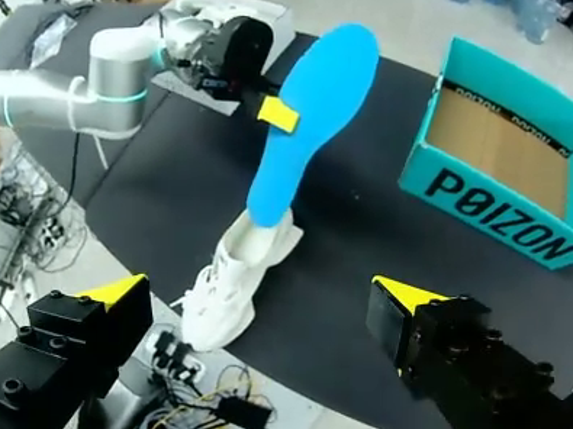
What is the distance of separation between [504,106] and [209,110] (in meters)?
0.67

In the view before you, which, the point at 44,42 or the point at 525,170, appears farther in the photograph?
the point at 44,42

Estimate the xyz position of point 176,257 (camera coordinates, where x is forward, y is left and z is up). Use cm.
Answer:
(55.8, 20.8, -8.6)

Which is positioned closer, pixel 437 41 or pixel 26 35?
pixel 26 35

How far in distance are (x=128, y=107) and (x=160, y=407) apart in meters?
1.17

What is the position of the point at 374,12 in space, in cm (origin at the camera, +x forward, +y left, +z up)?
(174.2, -65.4, 138.0)

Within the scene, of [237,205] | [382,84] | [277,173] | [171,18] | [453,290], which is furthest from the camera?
[382,84]

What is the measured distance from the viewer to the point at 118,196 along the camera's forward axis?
2.017 feet

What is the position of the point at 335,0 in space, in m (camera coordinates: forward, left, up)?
(1.825, -0.395, 1.536)

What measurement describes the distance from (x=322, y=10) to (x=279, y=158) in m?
2.01

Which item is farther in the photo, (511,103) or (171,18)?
(511,103)

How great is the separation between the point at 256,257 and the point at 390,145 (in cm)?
33.9

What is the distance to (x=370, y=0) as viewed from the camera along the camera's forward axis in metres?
1.78

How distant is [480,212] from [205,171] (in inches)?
20.78

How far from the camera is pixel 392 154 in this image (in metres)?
0.57

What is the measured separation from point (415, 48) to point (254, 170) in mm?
1637

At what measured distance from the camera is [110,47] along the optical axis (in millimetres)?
333

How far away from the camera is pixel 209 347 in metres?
0.46

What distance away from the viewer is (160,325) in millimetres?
1155

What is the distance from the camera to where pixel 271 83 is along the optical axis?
366 mm

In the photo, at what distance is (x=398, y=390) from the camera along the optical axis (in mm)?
441

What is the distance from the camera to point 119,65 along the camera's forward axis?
34.8 cm

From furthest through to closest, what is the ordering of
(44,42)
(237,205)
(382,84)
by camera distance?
(44,42) > (382,84) > (237,205)
